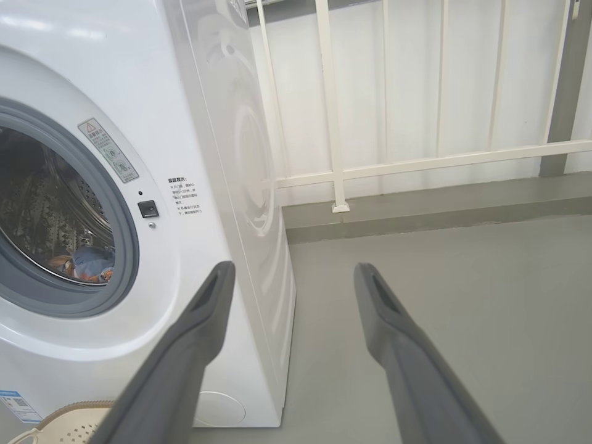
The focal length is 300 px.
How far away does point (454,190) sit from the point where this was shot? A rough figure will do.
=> Around 53 in.
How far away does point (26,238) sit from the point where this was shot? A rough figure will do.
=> Around 23 in.
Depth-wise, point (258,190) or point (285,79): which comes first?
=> Point (258,190).
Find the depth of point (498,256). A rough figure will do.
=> Around 39 in.
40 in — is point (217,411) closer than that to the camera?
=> Yes.
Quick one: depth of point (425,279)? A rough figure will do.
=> Around 37 in.
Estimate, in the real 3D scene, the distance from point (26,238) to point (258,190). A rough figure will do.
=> Around 19 in.
